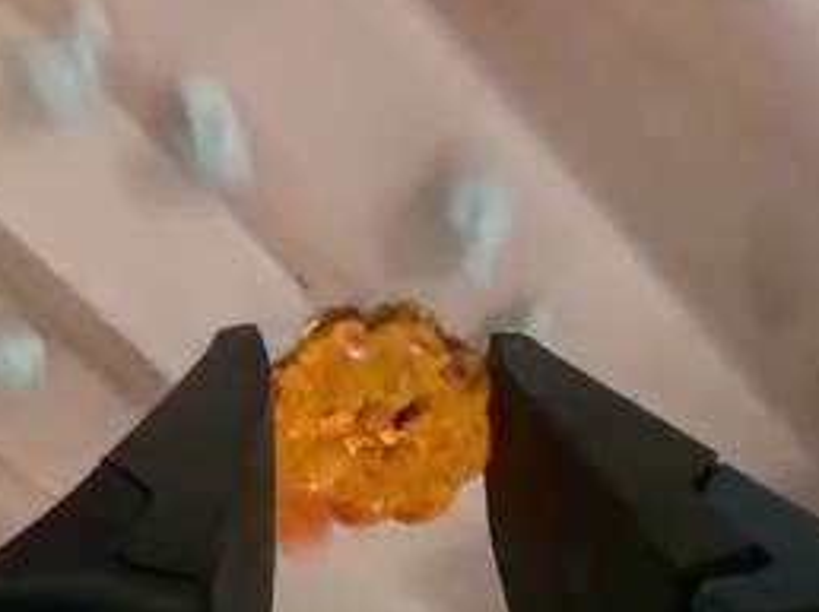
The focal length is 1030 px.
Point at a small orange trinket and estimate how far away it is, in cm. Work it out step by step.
Location: (376, 420)
Endpoints: (382, 306), (382, 521)
Apparent size = 521 - 306 = 215 px
Actual size ~ 2.2 cm
Depth = focal length * actual size / apparent size = 1030 * 2.2 / 215 = 10.5 cm
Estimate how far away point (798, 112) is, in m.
0.167
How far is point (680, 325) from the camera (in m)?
0.187
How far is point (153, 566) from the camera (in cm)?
6.1
